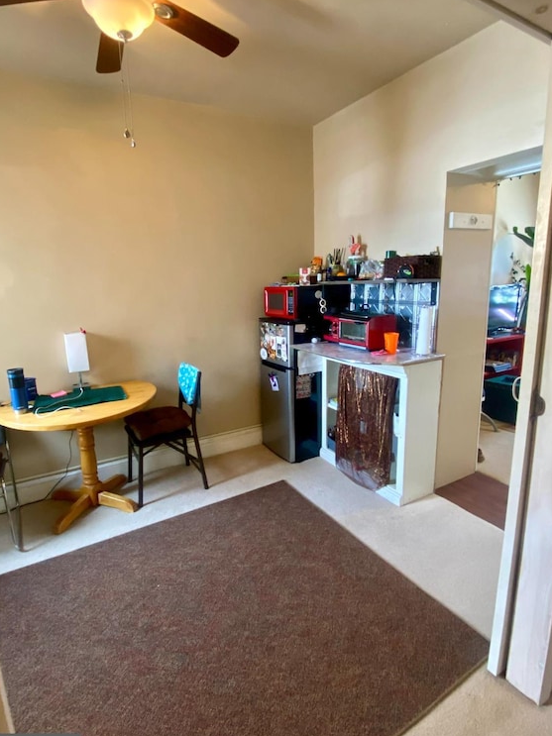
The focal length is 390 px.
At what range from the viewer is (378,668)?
1.54 metres

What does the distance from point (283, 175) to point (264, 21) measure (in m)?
1.40

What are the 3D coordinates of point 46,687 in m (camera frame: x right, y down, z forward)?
(-0.87, 1.20, 1.46)

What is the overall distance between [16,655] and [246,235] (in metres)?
2.91

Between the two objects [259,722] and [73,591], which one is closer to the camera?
[259,722]

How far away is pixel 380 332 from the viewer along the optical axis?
275 centimetres

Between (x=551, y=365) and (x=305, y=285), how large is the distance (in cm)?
203

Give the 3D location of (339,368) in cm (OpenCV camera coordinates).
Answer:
(48, 0, 299)

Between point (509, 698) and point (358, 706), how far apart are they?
1.76 feet

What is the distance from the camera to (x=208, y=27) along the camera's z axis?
5.27 ft

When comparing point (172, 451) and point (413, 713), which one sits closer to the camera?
point (413, 713)

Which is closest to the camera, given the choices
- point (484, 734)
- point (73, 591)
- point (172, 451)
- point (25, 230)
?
point (484, 734)

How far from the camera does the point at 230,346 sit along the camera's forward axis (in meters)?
3.28

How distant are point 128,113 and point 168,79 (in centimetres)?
38

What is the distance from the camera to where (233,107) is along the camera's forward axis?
113 inches

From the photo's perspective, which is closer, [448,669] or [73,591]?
[448,669]

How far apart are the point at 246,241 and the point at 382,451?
1.96m

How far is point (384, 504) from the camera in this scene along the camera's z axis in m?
2.60

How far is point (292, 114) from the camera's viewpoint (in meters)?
3.05

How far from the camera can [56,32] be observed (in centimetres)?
188

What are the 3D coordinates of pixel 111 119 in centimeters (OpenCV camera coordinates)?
(-112, -170, 253)

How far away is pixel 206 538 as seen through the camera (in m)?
2.28

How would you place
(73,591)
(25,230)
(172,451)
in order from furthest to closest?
(172,451)
(25,230)
(73,591)
